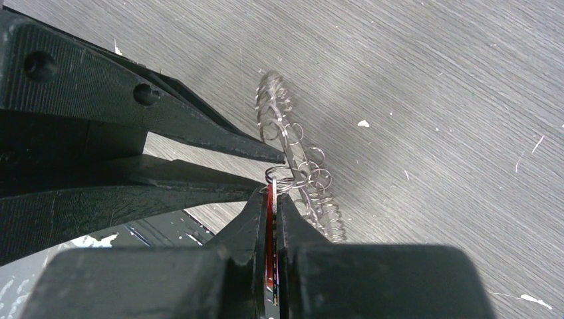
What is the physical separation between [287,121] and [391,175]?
11.6cm

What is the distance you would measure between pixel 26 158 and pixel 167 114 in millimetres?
46

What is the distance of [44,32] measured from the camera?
7.2cm

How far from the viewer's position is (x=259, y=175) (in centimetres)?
30.5

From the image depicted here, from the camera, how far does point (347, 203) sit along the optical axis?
0.291m

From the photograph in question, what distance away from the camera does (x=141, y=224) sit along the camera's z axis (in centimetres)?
33.6

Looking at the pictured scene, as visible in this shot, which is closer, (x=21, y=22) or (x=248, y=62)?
(x=21, y=22)

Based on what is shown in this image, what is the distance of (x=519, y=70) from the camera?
251mm

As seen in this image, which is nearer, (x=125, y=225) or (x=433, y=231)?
(x=433, y=231)

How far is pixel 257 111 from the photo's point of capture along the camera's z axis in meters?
0.298

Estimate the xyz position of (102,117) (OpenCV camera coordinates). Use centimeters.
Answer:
(-5.7, -1.5, 9.3)

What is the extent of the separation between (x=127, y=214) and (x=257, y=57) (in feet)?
0.737

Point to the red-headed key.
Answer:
(269,225)

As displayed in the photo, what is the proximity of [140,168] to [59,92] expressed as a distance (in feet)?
0.175

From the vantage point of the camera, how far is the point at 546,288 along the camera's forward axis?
10.48 inches

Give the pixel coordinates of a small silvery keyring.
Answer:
[286, 178]

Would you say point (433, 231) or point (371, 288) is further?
point (433, 231)

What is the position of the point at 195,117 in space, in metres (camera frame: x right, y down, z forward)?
(-0.034, -0.019, 0.117)

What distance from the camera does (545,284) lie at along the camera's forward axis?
0.266 m
